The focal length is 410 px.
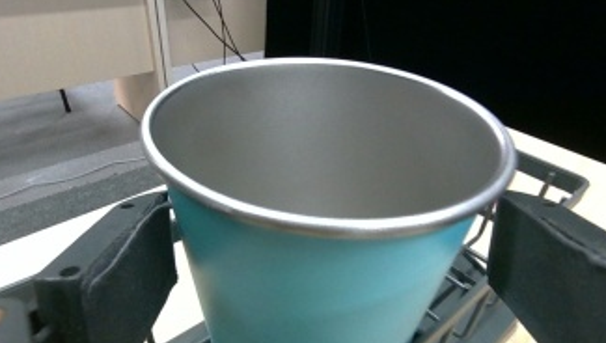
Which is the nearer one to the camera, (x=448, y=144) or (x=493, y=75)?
(x=448, y=144)

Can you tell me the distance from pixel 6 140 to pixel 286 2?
4.212ft

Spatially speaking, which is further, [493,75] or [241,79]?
[493,75]

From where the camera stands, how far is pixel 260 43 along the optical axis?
1.723 m

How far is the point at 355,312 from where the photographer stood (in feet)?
0.279

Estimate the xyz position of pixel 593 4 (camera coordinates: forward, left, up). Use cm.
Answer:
(76.2, -54.4, 31.2)

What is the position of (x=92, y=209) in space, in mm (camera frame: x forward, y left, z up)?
(1325, 696, -126)

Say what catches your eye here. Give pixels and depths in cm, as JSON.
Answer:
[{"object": "cup", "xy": [316, 315], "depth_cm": 8.5}]

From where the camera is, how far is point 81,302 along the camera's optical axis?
2.46 inches

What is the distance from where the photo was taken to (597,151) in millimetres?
825

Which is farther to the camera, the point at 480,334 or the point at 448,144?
the point at 480,334

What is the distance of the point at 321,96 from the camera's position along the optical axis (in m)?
0.144

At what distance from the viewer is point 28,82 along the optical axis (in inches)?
49.84

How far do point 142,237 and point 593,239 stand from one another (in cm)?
8.5

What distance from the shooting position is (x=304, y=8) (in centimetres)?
132.0

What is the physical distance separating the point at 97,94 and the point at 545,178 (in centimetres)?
225.9

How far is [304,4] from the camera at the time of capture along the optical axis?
4.309 feet

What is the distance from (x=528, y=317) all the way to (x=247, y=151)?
9.8 cm
